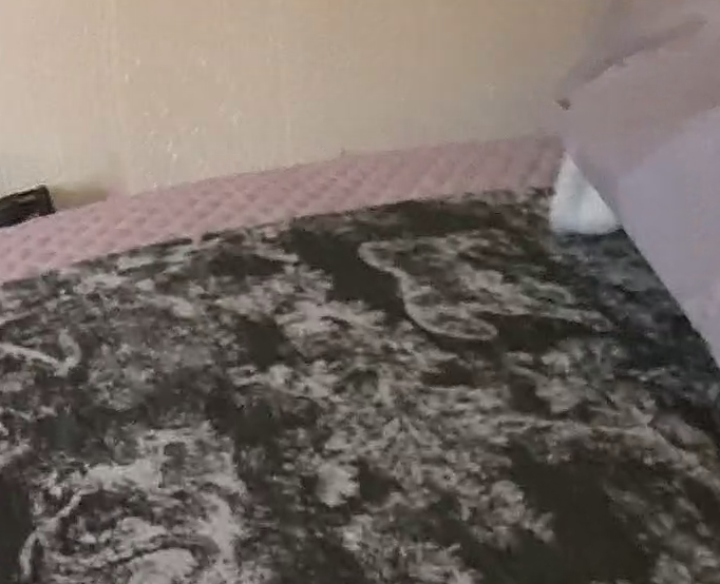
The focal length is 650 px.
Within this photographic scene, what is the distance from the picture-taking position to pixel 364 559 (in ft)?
0.96

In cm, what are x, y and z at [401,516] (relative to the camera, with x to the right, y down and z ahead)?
(2.1, 11.1, 31.7)

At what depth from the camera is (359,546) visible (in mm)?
300

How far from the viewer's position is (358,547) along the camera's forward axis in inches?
11.74

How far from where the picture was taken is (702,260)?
1.193ft

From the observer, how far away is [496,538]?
0.30 metres

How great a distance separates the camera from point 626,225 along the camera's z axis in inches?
16.70

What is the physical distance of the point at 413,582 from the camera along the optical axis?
0.28 meters

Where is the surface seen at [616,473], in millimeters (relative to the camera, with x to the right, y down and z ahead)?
(142, 98, 340)

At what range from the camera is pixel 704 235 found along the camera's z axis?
1.193 ft

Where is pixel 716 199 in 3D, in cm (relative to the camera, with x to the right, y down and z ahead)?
(21.2, -6.2, 35.9)

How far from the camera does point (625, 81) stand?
0.44 meters
